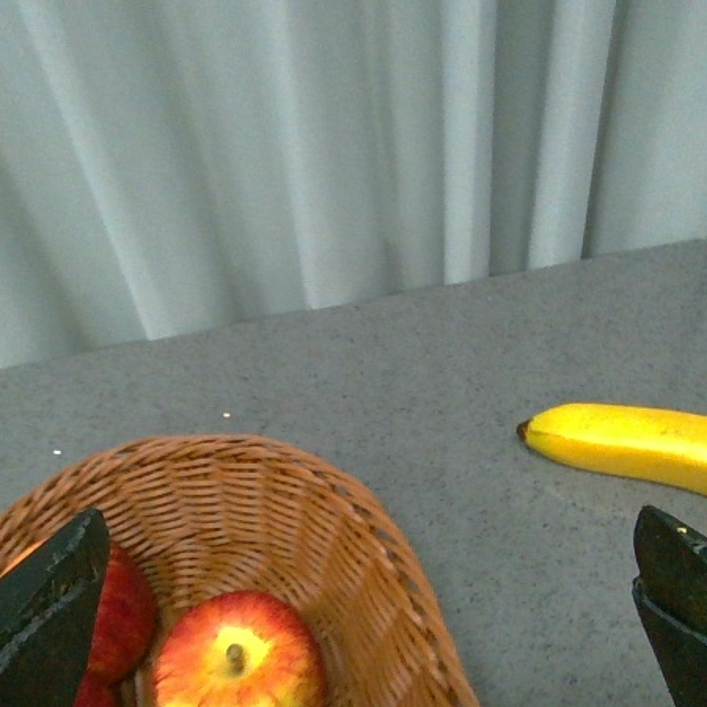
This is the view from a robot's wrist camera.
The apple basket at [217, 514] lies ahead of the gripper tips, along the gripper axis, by 18.8 cm.
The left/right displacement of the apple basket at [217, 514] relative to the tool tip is 5.6 cm left.
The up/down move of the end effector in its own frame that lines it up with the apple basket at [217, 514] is 16.6 cm down.
